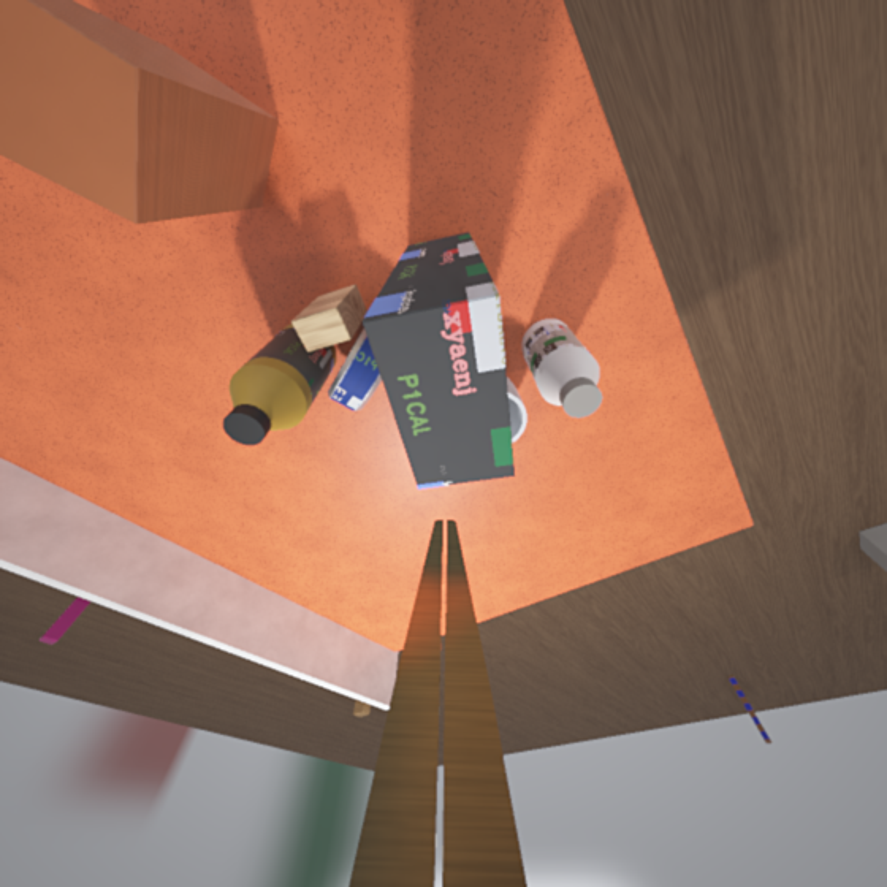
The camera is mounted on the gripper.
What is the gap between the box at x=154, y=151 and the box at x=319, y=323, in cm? 8.0
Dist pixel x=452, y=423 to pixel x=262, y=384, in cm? 17.9
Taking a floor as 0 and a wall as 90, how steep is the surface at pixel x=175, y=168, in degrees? 90
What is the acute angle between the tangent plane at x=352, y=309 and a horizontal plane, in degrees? 90
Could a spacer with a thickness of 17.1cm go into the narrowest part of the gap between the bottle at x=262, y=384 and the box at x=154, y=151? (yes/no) no
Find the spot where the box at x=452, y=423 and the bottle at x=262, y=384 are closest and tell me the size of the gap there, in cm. 10.1
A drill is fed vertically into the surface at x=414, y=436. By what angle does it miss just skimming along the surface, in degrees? 90
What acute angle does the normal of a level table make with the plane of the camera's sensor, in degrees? 53
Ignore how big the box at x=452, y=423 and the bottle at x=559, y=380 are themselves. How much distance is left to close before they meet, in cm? 4.2
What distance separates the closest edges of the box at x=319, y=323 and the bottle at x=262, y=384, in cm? 1.4
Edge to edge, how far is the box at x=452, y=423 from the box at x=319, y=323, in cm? 5.5
